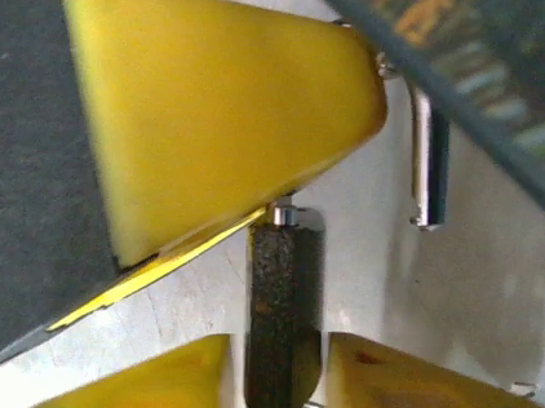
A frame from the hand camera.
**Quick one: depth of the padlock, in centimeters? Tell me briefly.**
Looks like 7.7 cm.

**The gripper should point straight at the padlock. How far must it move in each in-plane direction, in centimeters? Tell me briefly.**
Roughly 0.1 cm right and 2.1 cm up.

